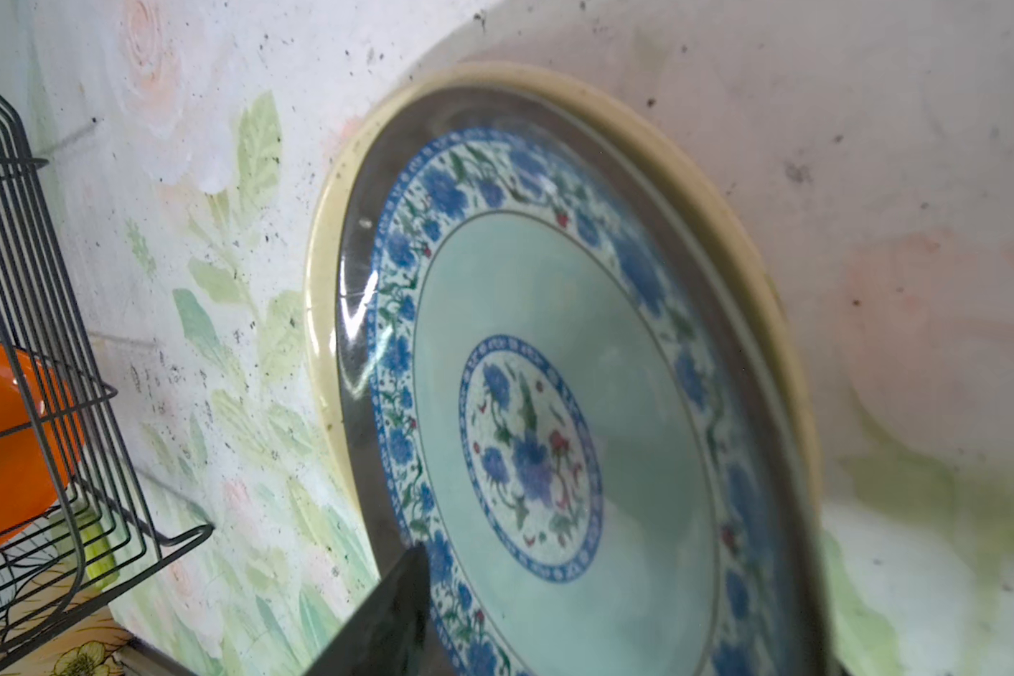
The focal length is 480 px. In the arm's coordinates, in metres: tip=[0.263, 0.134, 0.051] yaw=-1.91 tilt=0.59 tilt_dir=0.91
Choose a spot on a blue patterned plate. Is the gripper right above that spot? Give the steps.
Blue patterned plate: at (565, 416)
Where the gripper would land: (648, 462)
Offset right in the image ≈ -0.018 m
Offset up in the image ≈ 0.013 m
Image right, in the arm's axes = (cos(yaw), sin(yaw)) = (cos(-1.91), sin(-1.91)) = (-0.333, -0.943)
Image up, in the arm's axes = (-sin(yaw), cos(yaw)) = (0.943, -0.333)
Move = offset right × image right + offset up × image up = -0.018 × (-0.333, -0.943) + 0.013 × (0.943, -0.333) = (0.018, 0.013) m
New position = tip + move = (0.263, 0.134) + (0.018, 0.013) = (0.281, 0.147) m
Length of the move = √(0.018² + 0.013²) = 0.022 m
Lined up (within 0.02 m)? 0.022 ≥ 0.02, so no
